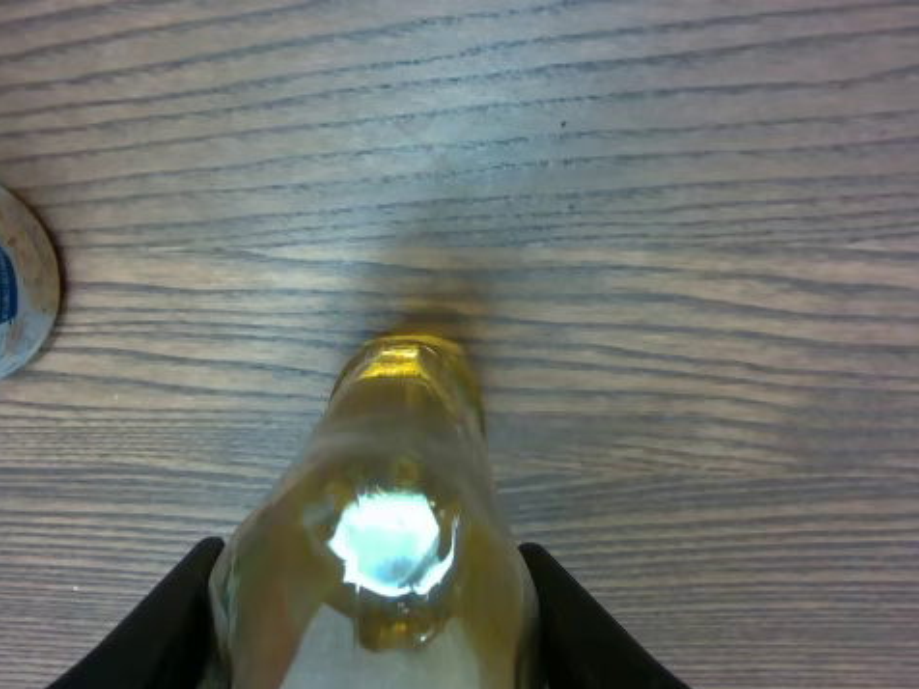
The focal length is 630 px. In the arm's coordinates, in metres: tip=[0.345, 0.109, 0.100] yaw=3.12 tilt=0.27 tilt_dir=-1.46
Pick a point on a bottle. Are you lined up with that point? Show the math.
Bottle: pixel (371, 585)
Going straight down, the gripper lands at: (388, 574)
Error right in the picture ≈ -0.001 m
Error up in the picture ≈ 0.009 m
Picture right, in the arm's axes = (cos(yaw), sin(yaw)) = (cos(3.12), sin(3.12)) = (-1.000, 0.022)
Picture up, in the arm's axes = (-sin(yaw), cos(yaw)) = (-0.022, -1.000)
Move = error right × picture right + error up × picture up = -0.001 × (-1.000, 0.022) + 0.009 × (-0.022, -1.000) = (0.001, -0.009) m
Target = tip + move = (0.345, 0.109) + (0.001, -0.009) = (0.346, 0.100) m
Distance to move = √(0.001² + (-0.009)²) = 0.009 m
Lined up (within 0.02 m)? 0.009 < 0.02, so yes
